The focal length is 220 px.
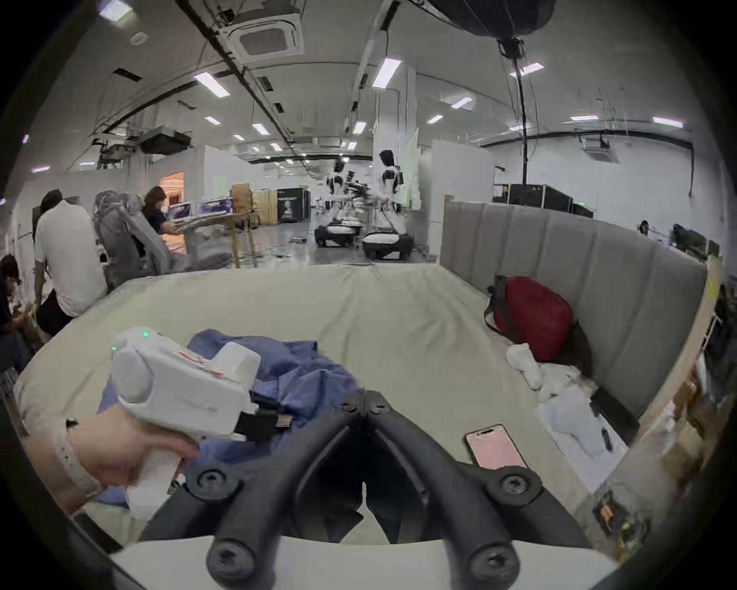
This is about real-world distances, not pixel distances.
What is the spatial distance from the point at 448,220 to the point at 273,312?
35.69 inches

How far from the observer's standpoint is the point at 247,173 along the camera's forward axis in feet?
21.02

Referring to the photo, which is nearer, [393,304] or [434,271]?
[393,304]

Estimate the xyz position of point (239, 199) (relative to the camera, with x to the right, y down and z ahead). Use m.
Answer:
(-1.148, -0.853, 1.611)

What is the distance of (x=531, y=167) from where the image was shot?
4616 mm

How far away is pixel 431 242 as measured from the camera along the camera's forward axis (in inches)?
119.35

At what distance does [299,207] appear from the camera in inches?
264.01

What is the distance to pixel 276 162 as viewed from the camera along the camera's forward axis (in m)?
6.47

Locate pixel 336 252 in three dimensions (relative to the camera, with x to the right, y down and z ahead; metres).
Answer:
(-0.515, -0.692, 3.439)

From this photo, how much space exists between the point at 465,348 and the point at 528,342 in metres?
0.17

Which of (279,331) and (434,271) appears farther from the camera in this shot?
(434,271)

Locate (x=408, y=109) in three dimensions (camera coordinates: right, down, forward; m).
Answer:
(1.064, -4.985, 4.409)

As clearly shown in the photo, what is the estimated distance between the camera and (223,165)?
5.40m

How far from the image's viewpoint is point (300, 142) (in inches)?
255.75

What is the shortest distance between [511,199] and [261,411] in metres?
4.69

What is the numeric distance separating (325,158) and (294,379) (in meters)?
8.11

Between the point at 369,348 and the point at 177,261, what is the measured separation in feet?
4.01

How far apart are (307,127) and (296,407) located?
29.157ft

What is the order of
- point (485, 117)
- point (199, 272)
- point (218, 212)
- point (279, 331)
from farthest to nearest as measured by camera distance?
1. point (485, 117)
2. point (218, 212)
3. point (199, 272)
4. point (279, 331)

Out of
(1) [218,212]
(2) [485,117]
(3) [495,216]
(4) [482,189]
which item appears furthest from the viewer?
(2) [485,117]

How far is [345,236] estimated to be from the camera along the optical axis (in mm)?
3607

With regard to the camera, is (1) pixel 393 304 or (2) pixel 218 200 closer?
(1) pixel 393 304

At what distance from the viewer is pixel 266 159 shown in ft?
20.92
